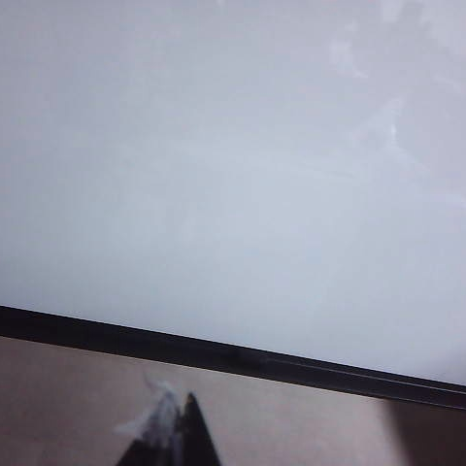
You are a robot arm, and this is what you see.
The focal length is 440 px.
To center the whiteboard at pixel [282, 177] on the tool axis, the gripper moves 6.2 cm right and 6.7 cm down.
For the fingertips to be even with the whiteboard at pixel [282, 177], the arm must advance 30.7 cm.
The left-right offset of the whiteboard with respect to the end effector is 6.2 cm right.
